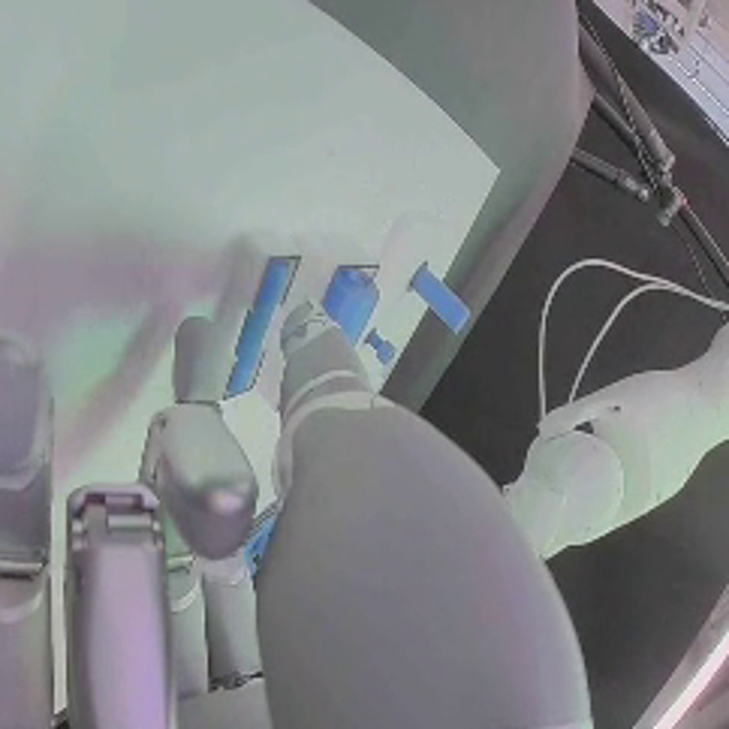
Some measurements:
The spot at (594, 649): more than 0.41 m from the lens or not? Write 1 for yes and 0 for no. 1
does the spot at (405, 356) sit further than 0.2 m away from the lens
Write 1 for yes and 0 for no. 1
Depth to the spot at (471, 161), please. ~0.28 m.
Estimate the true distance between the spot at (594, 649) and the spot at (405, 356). ~0.93 m.
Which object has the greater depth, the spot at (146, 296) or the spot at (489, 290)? The spot at (489, 290).
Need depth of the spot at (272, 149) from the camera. ~0.12 m.
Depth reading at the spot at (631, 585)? ~0.87 m.
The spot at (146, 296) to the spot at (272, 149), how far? ~0.05 m.
